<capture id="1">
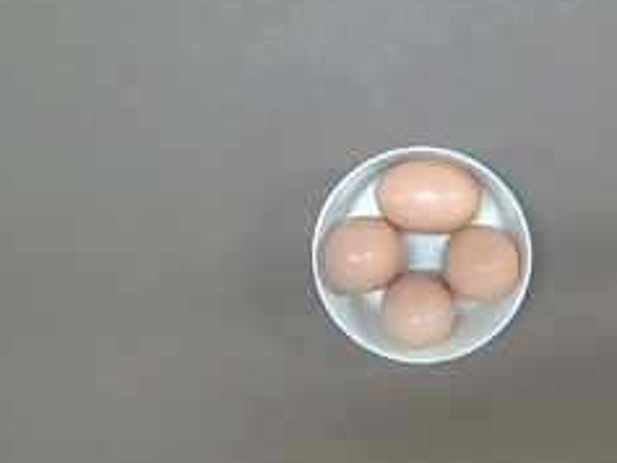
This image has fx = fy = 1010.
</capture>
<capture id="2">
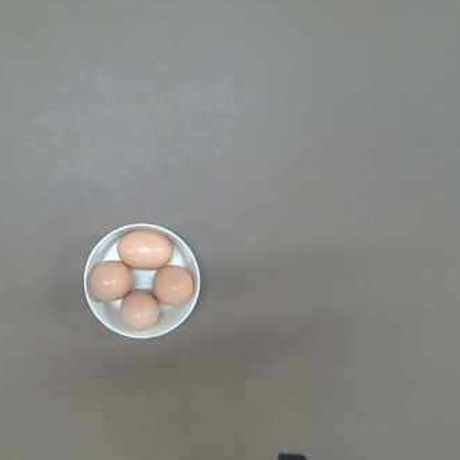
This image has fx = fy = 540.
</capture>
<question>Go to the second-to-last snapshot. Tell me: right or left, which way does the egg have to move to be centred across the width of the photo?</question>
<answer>Left</answer>
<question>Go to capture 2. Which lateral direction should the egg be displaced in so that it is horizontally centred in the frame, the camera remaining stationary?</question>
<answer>Right</answer>
